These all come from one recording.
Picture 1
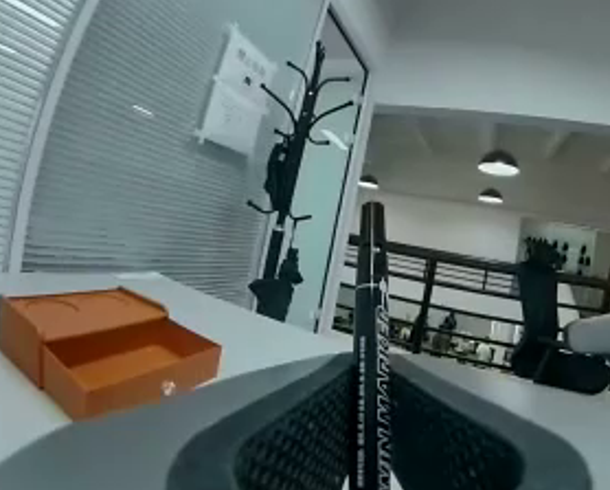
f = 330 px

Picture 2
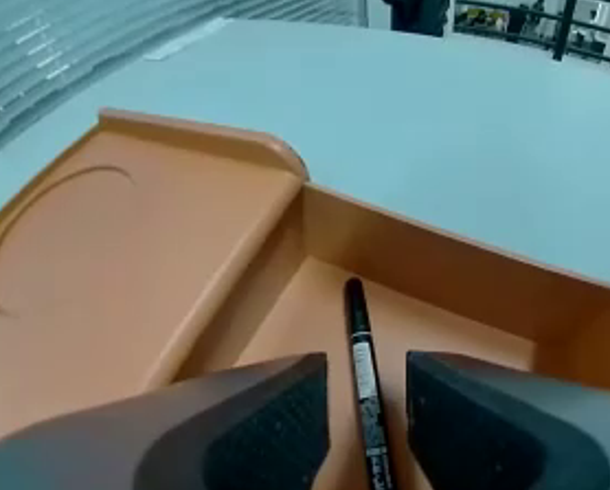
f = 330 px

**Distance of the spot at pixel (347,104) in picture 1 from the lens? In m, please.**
about 1.24 m

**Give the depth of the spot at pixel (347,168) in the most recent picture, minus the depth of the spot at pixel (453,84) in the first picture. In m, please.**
-2.08 m

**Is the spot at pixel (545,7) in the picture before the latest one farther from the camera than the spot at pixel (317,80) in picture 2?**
yes

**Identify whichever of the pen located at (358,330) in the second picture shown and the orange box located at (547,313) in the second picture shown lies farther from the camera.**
the pen

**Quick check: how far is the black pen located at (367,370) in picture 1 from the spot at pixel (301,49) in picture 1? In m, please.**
about 1.83 m

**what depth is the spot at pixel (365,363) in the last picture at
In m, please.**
about 0.13 m

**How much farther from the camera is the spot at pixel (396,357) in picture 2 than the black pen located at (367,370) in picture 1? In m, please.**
0.04 m

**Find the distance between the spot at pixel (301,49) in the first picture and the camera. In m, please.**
about 1.59 m

